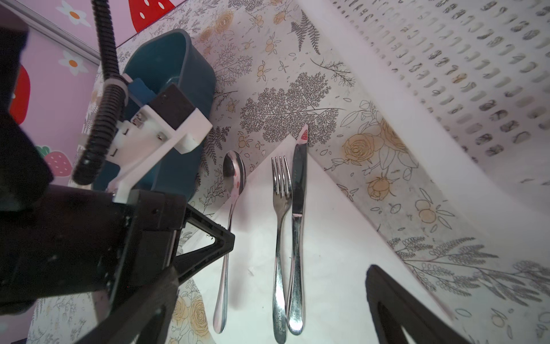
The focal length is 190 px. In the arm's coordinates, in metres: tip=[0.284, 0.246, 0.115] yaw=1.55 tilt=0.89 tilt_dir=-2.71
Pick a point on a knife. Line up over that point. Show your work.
Knife: at (295, 311)
Going straight down, the gripper lands at: (321, 256)
Gap right in the image ≈ -0.027 m
Gap up in the image ≈ -0.045 m
Image right, in the arm's axes = (cos(yaw), sin(yaw)) = (cos(1.55), sin(1.55)) = (0.021, 1.000)
Image up, in the arm's axes = (-sin(yaw), cos(yaw)) = (-1.000, 0.021)
Move = gap right × image right + gap up × image up = -0.027 × (0.021, 1.000) + (-0.045) × (-1.000, 0.021) = (0.044, -0.028) m
Goal = tip + move = (0.284, 0.246) + (0.044, -0.028) = (0.328, 0.218) m
Distance to move = √(0.044² + (-0.028)²) = 0.052 m
Lined up before the move (within 0.02 m)? 0.052 ≥ 0.02, so no
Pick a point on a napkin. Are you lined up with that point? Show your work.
Napkin: at (344, 245)
Going straight down, the gripper lands at: (321, 256)
Gap right in the image ≈ 0.022 m
Gap up in the image ≈ 0.008 m
Image right, in the arm's axes = (cos(yaw), sin(yaw)) = (cos(1.55), sin(1.55)) = (0.021, 1.000)
Image up, in the arm's axes = (-sin(yaw), cos(yaw)) = (-1.000, 0.021)
Move = gap right × image right + gap up × image up = 0.022 × (0.021, 1.000) + 0.008 × (-1.000, 0.021) = (-0.008, 0.022) m
Goal = tip + move = (0.284, 0.246) + (-0.008, 0.022) = (0.276, 0.268) m
Distance to move = √((-0.008)² + 0.022²) = 0.023 m
Lined up (within 0.02 m)? 0.023 ≥ 0.02, so no
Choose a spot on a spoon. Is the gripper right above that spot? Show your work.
Spoon: at (233, 166)
Going straight down, the gripper lands at: (321, 256)
Gap right in the image ≈ -0.098 m
Gap up in the image ≈ 0.093 m
Image right, in the arm's axes = (cos(yaw), sin(yaw)) = (cos(1.55), sin(1.55)) = (0.021, 1.000)
Image up, in the arm's axes = (-sin(yaw), cos(yaw)) = (-1.000, 0.021)
Move = gap right × image right + gap up × image up = -0.098 × (0.021, 1.000) + 0.093 × (-1.000, 0.021) = (-0.095, -0.096) m
Goal = tip + move = (0.284, 0.246) + (-0.095, -0.096) = (0.189, 0.150) m
Distance to move = √((-0.095)² + (-0.096)²) = 0.135 m
Lined up (within 0.02 m)? 0.135 ≥ 0.02, so no
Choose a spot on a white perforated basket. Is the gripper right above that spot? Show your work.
White perforated basket: at (449, 62)
Going straight down, the gripper lands at: (321, 256)
Gap right in the image ≈ 0.123 m
Gap up in the image ≈ 0.147 m
Image right, in the arm's axes = (cos(yaw), sin(yaw)) = (cos(1.55), sin(1.55)) = (0.021, 1.000)
Image up, in the arm's axes = (-sin(yaw), cos(yaw)) = (-1.000, 0.021)
Move = gap right × image right + gap up × image up = 0.123 × (0.021, 1.000) + 0.147 × (-1.000, 0.021) = (-0.144, 0.126) m
Goal = tip + move = (0.284, 0.246) + (-0.144, 0.126) = (0.140, 0.372) m
Distance to move = √((-0.144)² + 0.126²) = 0.191 m
Lined up (within 0.02 m)? 0.191 ≥ 0.02, so no
